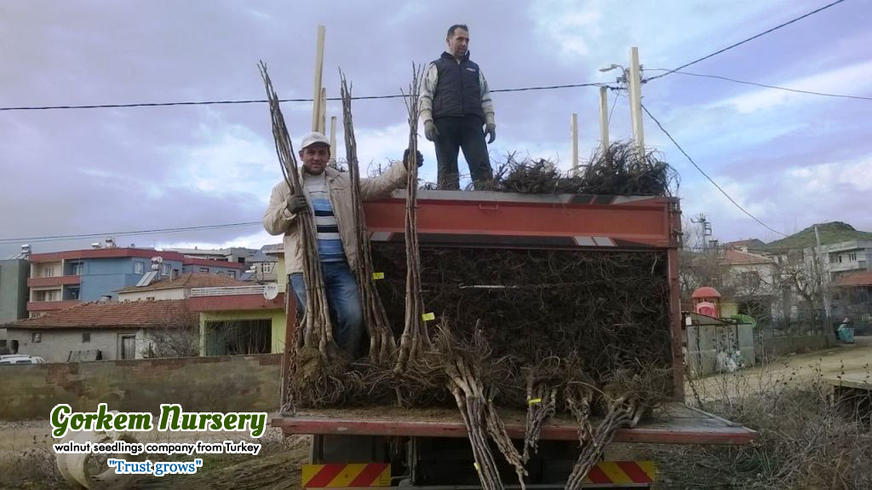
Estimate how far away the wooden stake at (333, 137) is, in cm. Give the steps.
Edge pixels: (333, 115), (332, 158)
Real size ≈ 42.4 cm
Size in the image = √((333 - 332)² + (158 - 115)²) = 43 px
Focal length ≈ 630 px
Distance = focal length · real size / size in the image = 630 · 42.4 / 43 = 621.2 cm
